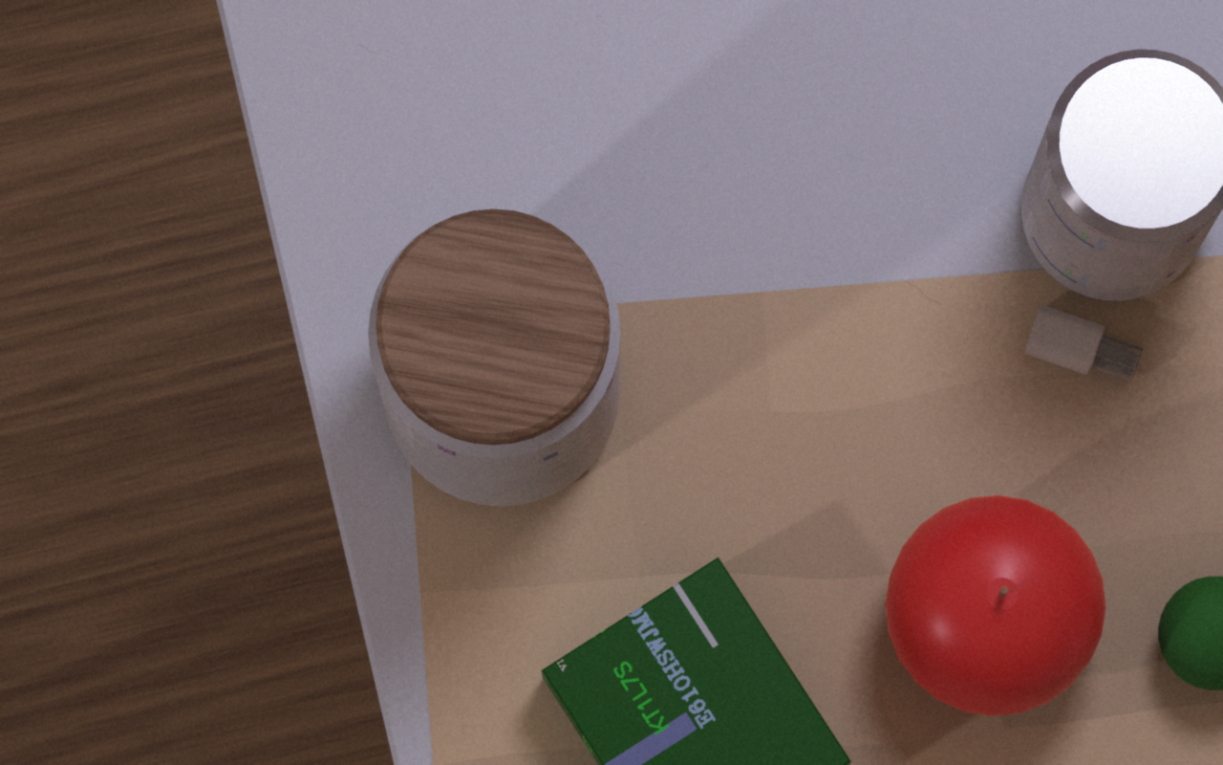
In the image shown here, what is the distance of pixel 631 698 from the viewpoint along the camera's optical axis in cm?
186.4

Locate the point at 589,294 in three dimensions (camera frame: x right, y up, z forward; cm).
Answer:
(-0.7, 2.9, 177.0)

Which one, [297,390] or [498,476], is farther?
[297,390]

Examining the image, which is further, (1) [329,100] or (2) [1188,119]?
(1) [329,100]

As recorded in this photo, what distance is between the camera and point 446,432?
1.77 metres

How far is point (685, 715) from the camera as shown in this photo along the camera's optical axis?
6.114 feet

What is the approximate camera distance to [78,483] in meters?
2.68

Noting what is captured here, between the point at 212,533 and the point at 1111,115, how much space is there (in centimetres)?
96.4

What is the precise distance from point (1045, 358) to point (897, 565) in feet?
0.33

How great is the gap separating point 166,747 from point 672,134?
0.82m

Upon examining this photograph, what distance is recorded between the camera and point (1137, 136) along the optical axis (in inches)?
70.91

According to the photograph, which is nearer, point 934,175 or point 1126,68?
point 1126,68

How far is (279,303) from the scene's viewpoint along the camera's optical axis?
106.17 inches

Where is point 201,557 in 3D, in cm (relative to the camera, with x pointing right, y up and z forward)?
(-20.4, -8.7, 267.7)

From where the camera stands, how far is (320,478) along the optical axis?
2.68 m

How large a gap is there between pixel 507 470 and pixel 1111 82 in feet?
0.79

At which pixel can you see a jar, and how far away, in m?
[497,356], 1.767 m

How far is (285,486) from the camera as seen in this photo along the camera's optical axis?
105.60 inches
